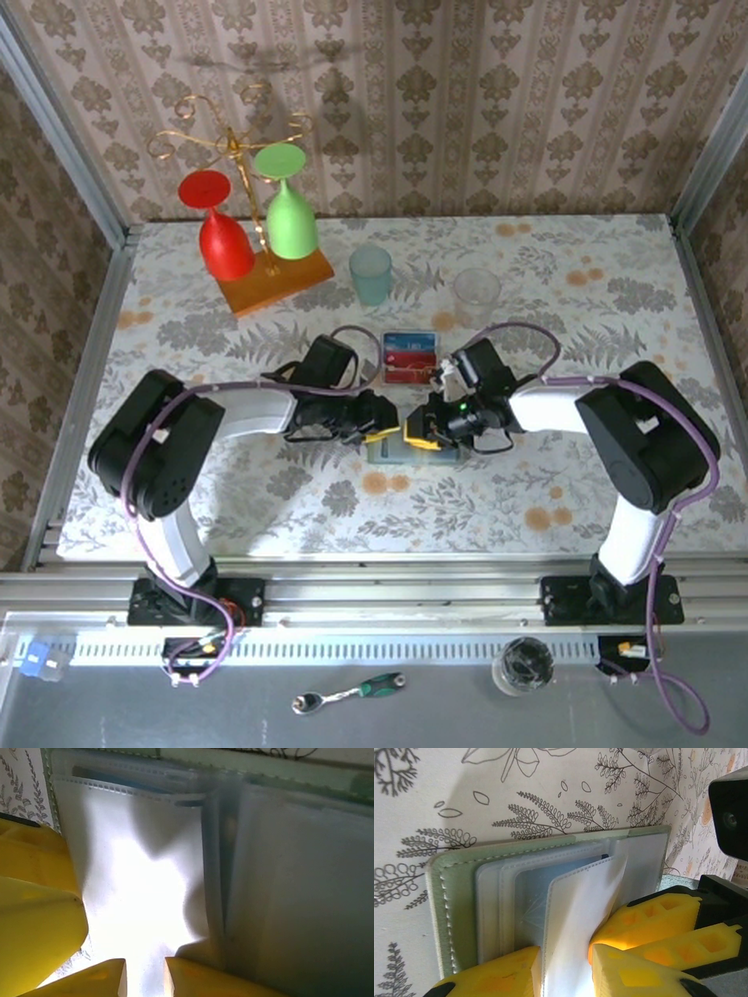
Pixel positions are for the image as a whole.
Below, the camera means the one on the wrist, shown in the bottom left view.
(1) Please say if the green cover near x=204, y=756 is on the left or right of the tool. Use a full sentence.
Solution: The green cover near x=204, y=756 lies to the gripper's right.
